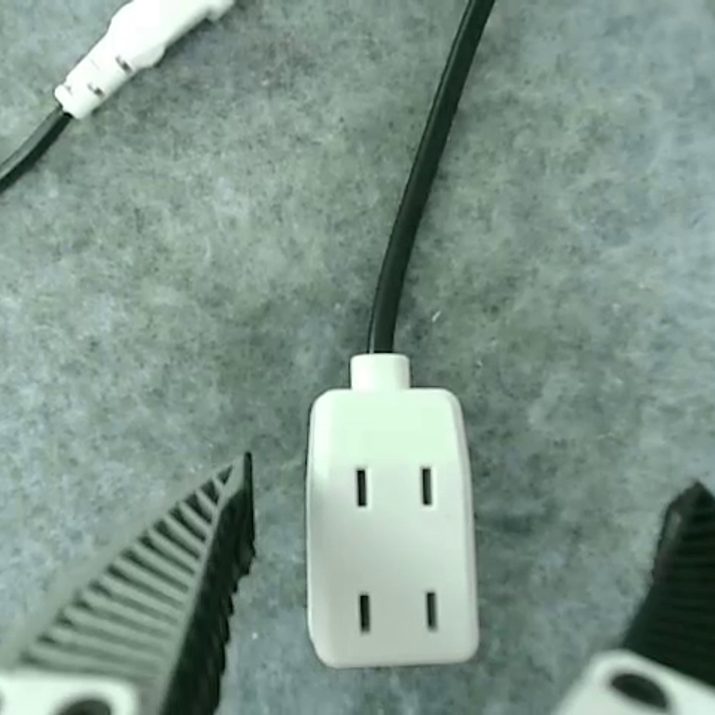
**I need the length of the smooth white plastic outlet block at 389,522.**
My estimate is 2.0 inches.

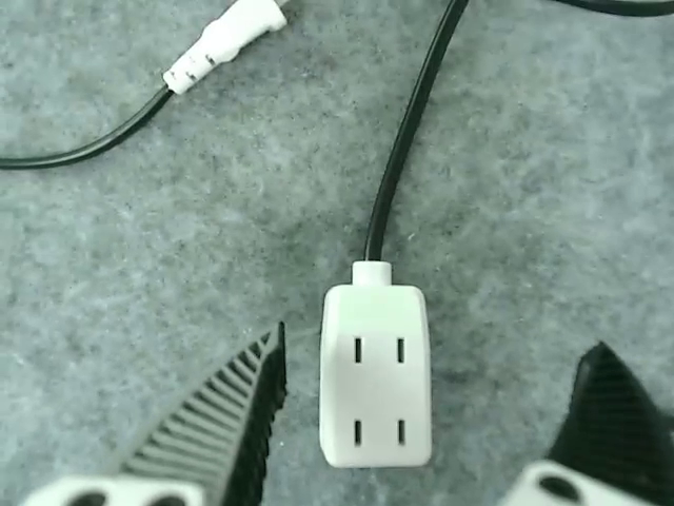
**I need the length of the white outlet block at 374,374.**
My estimate is 2.1 inches.

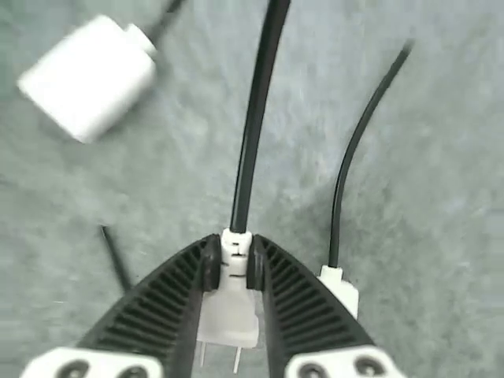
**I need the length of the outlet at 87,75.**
My estimate is 2.5 inches.

